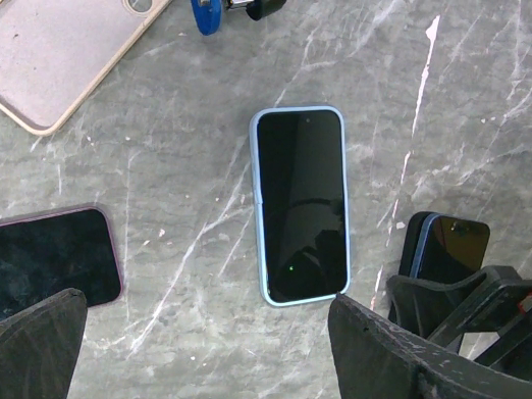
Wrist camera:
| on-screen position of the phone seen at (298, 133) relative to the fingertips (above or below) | Above |
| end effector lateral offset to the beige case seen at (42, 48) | Left 12 centimetres |
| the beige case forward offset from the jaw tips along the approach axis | 20 centimetres |
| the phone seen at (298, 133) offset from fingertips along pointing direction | 20 centimetres |
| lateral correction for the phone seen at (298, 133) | Right |
